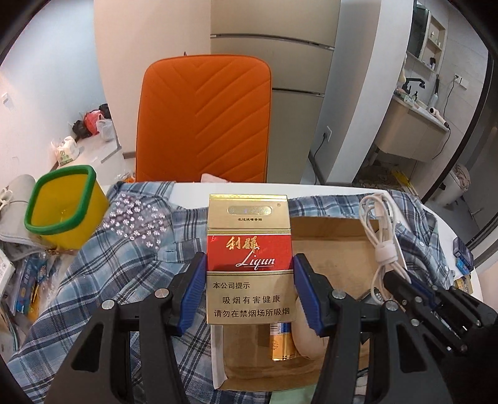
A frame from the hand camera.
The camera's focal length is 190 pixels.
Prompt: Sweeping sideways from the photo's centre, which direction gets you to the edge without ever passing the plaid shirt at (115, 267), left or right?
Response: right

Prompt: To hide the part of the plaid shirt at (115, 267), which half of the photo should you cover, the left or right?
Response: left

